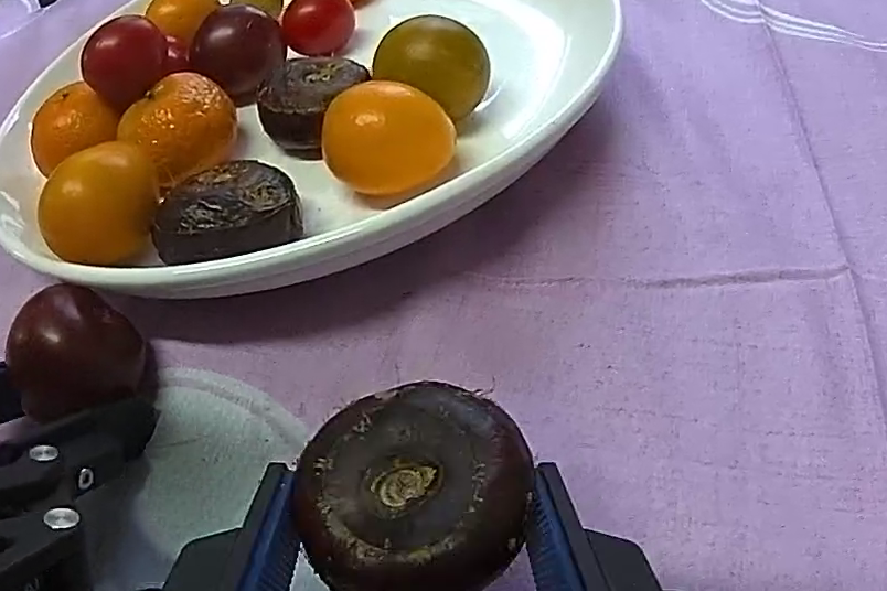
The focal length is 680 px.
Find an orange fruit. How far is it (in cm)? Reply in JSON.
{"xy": [388, 133], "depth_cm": 18.6}
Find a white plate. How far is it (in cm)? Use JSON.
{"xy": [542, 3], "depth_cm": 25.7}
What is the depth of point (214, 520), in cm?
15.7
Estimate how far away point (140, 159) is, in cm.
18.9
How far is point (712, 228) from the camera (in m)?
0.18
